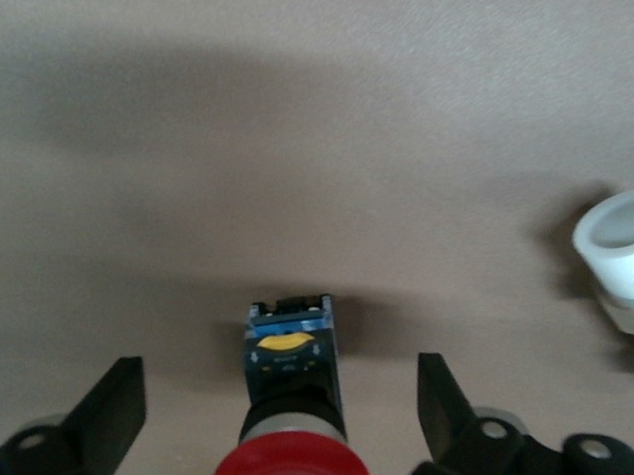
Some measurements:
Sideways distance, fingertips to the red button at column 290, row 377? 4 mm right
